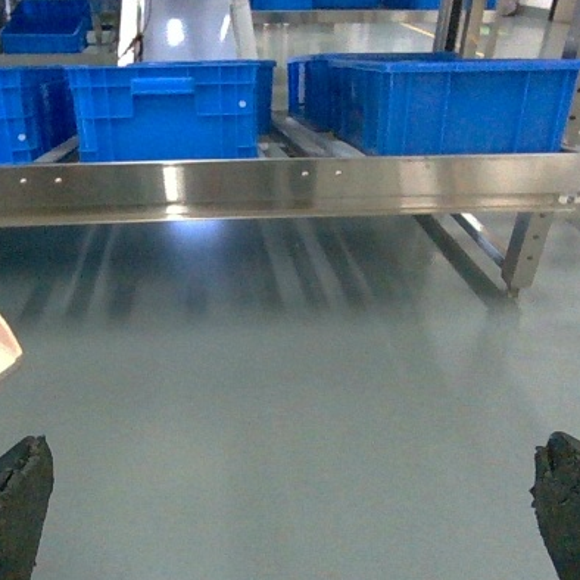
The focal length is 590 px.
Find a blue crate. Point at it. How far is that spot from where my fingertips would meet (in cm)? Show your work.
Where the fingertips would meet: pixel (287, 461), depth ≈ 10.1 cm
Blue crate: pixel (435, 106), depth ≈ 99.9 cm
Ahead = object depth - fingertip depth = 99.9 - 10.1 = 89.8 cm
Right of the fingertips ≈ 33.0 cm
Down from the fingertips ≈ -40.0 cm
Total distance = sqrt(ahead^2 + right^2 + down^2) = sqrt(89.8^2 + 33.0^2 + (-40.0)^2) = 103.7 cm
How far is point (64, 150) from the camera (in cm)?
110.1
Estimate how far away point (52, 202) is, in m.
0.985
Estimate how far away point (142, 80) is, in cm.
96.0
